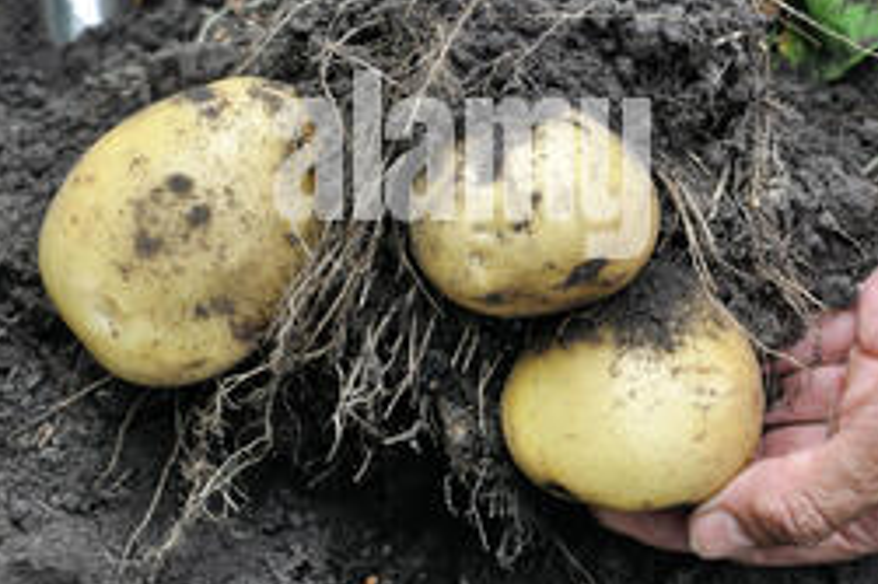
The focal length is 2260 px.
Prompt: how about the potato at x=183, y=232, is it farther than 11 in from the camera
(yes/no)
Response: Yes

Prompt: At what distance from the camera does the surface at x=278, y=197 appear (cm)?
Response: Approx. 63.9 cm

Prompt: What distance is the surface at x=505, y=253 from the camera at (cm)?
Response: Approx. 60.2 cm

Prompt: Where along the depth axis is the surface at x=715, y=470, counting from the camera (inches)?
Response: Approx. 24.6 in

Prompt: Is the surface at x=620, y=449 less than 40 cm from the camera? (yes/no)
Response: No

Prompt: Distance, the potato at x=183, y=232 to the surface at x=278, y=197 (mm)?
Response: Approx. 29 mm

